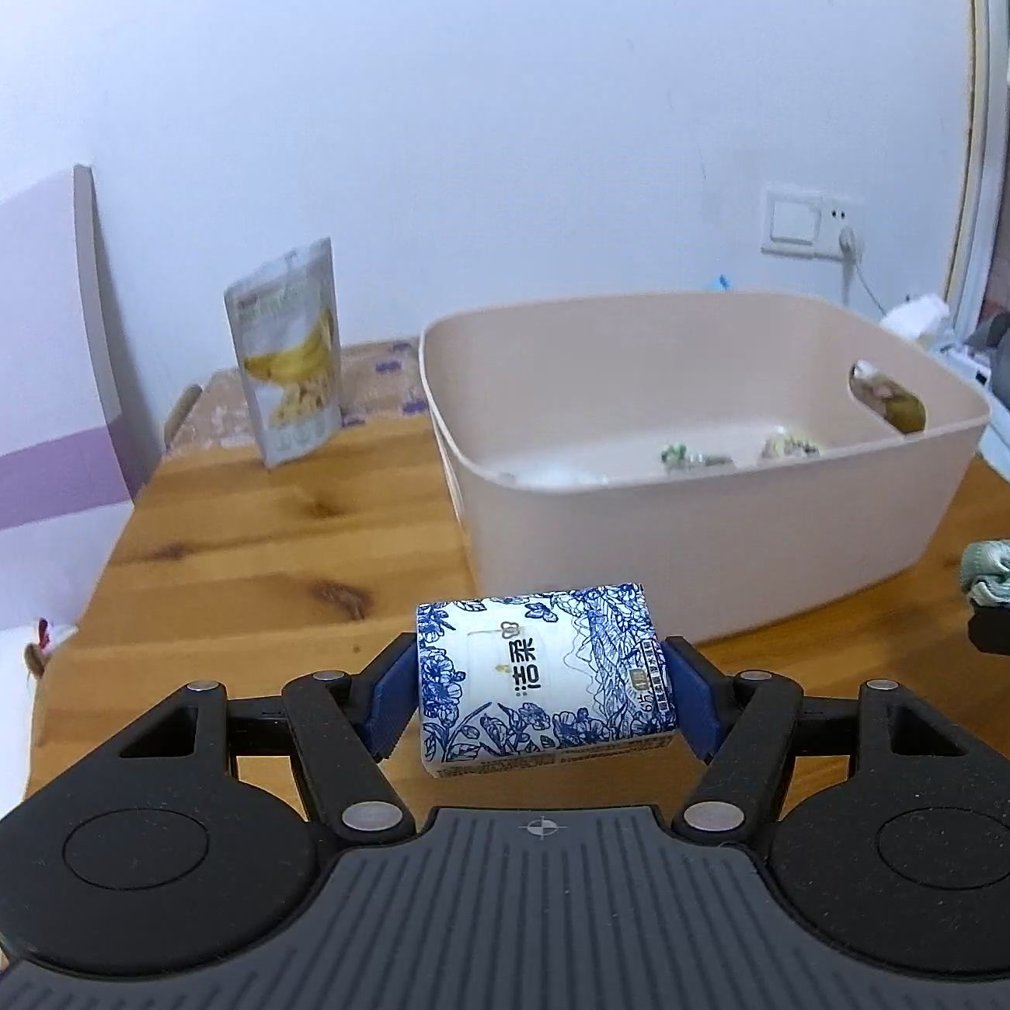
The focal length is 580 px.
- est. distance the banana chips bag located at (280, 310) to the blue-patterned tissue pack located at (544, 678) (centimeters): 36
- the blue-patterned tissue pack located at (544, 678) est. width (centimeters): 6
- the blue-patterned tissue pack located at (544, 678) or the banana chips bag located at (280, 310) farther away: banana chips bag
